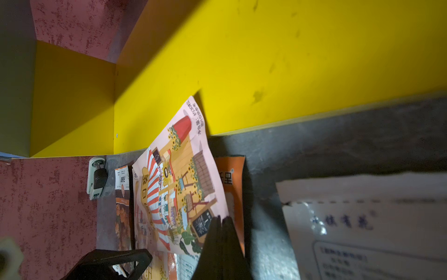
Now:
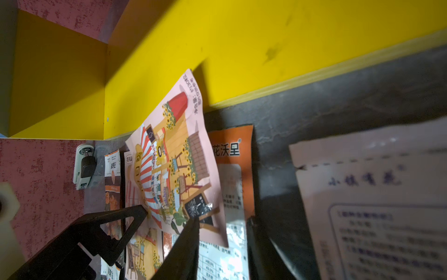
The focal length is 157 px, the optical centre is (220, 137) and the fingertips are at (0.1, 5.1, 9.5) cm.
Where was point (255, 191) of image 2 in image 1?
[245, 220]
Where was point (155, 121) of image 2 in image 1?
[161, 144]
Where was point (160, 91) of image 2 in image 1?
[164, 116]
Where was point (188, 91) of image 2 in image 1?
[191, 114]
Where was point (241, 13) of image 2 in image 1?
[231, 55]
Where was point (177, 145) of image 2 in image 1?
[183, 164]
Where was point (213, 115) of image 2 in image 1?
[211, 142]
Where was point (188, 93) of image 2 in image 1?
[191, 116]
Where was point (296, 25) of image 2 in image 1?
[278, 73]
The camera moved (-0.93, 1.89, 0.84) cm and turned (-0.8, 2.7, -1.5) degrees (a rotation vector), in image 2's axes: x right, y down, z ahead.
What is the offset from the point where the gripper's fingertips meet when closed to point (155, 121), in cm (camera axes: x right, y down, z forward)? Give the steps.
Match in image 1: (161, 144)
Lens distortion: small, but non-square pixels can throw off triangulation
Depth by eye ~ 16.2 cm
Right of the camera ~ -6.7 cm
Down from the camera ~ -1.5 cm
Offset = (right, down, depth) - fingertips = (-6.7, -1.5, 16.2) - (0.1, 5.1, 9.5) = (-6.8, -6.6, 6.7) cm
Between the fingers? no
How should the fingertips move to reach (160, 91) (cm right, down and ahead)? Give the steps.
Match in image 1: (164, 116)
Lens distortion: small, but non-square pixels can throw off triangulation
Depth by eye ~ 17.0 cm
Right of the camera ~ -6.5 cm
Down from the camera ~ -4.6 cm
Offset = (right, down, depth) - fingertips = (-6.5, -4.6, 17.0) - (0.1, 5.1, 9.5) = (-6.6, -9.7, 7.5) cm
Between the fingers? no
